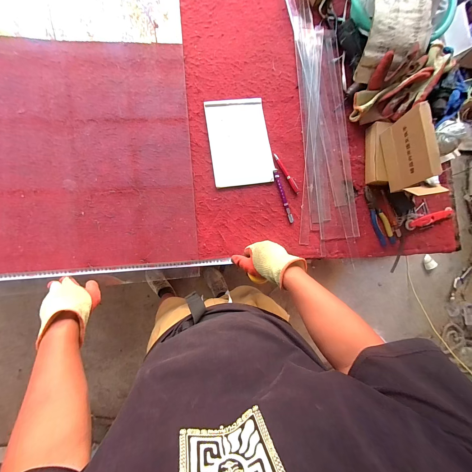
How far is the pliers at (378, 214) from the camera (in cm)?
72.6
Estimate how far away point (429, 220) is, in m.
0.735
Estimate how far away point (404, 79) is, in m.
0.640
